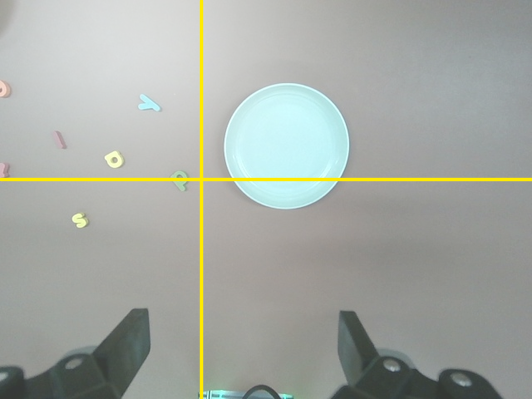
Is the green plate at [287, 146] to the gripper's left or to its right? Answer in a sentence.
To bring the tool in line with the green plate at [287, 146], nudge it right.

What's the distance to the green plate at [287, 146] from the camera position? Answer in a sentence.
The camera is separated from the green plate at [287, 146] by 52.9 centimeters.

